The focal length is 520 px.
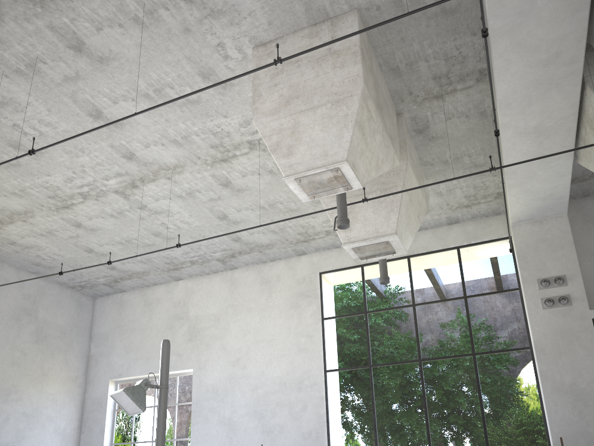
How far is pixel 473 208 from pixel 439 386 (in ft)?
43.7

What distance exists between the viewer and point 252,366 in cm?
1678

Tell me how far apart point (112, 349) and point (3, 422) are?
4.50 m

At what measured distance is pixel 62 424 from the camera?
58.5 feet

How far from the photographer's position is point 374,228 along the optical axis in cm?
1057

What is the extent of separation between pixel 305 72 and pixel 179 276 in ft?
39.4

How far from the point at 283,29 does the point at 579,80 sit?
5262 millimetres

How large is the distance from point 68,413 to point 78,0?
48.5 ft

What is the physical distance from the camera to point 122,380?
19.1 metres

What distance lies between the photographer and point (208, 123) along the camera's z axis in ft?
37.8

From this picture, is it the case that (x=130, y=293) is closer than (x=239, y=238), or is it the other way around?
(x=239, y=238)

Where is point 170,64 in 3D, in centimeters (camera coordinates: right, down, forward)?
(-231, -285, 1002)

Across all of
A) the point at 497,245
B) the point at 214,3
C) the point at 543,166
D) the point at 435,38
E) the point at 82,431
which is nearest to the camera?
the point at 214,3

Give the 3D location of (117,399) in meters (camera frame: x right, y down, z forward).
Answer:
(-3.70, 3.62, 10.39)

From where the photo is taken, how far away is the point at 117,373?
1890 centimetres

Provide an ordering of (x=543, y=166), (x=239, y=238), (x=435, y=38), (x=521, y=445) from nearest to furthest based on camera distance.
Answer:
(x=435, y=38), (x=543, y=166), (x=239, y=238), (x=521, y=445)

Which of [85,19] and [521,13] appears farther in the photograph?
[85,19]

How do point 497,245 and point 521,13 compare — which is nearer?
point 521,13

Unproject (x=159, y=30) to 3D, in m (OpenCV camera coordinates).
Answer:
(-2.31, -3.21, 9.33)

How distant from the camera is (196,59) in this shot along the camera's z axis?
32.6 feet

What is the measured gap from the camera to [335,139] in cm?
816

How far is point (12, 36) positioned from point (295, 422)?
12.0m

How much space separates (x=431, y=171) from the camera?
13.5m
